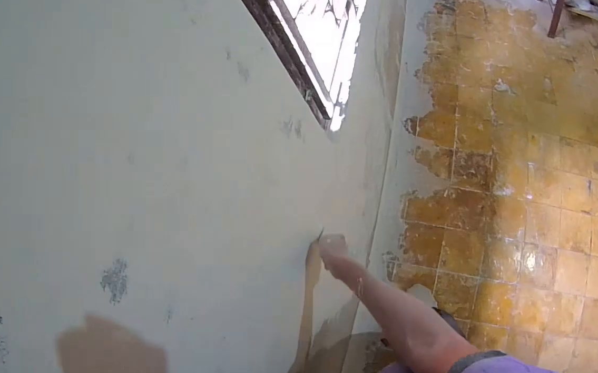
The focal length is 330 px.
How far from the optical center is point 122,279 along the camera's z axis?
0.811ft

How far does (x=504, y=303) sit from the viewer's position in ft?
3.845

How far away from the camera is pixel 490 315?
1.179 metres

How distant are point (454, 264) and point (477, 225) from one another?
21.2 centimetres

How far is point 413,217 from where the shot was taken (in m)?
1.435

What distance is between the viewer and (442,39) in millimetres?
1648

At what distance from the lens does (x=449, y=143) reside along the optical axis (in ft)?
4.891

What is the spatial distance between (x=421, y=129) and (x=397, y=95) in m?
0.230

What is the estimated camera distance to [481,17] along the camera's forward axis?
159.5 cm

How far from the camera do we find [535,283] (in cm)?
113.0

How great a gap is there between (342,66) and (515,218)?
3.522 feet

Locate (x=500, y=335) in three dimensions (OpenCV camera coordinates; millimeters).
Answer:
(913, 636, 1132)

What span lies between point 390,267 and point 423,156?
1.849ft

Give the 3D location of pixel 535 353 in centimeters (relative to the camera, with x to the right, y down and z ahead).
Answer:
(109.6, 71.8, 103.9)

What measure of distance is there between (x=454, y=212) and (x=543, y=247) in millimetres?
485

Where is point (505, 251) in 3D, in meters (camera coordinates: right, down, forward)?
(0.935, 0.263, 1.229)

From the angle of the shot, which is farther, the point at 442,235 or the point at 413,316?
the point at 442,235

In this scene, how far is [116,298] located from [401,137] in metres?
1.528

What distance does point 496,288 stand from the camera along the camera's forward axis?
1198 mm
